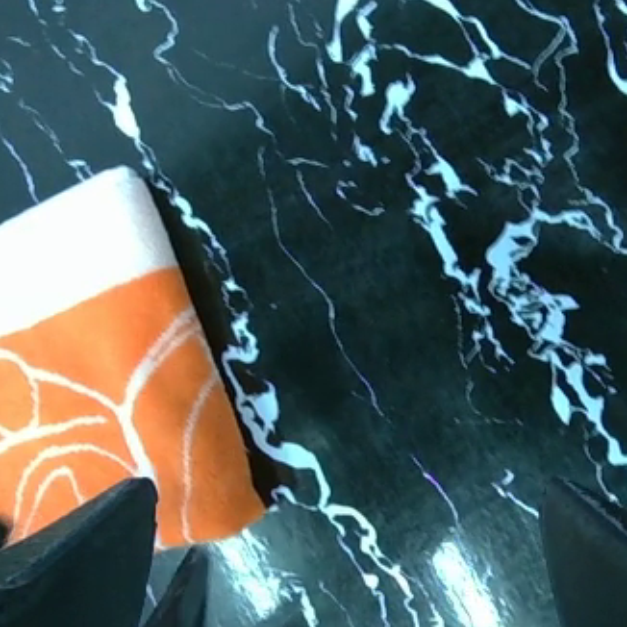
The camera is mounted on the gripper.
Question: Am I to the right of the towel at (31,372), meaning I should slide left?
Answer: yes

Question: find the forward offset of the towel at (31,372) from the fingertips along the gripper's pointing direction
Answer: 0.18 m

